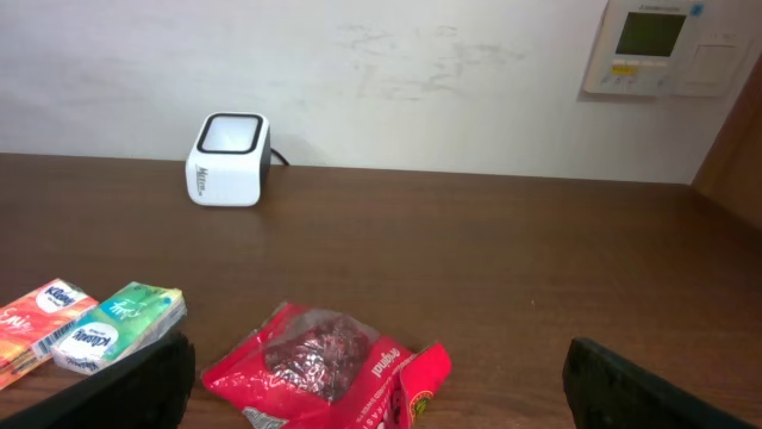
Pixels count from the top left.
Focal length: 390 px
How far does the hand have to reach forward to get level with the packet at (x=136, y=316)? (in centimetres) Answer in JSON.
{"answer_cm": 15.6}
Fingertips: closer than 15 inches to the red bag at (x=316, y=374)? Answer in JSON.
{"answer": true}
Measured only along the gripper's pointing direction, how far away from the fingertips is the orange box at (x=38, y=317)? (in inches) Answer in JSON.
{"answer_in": 5.9}
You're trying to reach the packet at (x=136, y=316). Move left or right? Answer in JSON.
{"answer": "left"}
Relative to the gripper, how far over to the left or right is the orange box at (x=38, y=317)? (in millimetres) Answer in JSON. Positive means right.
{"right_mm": -250}
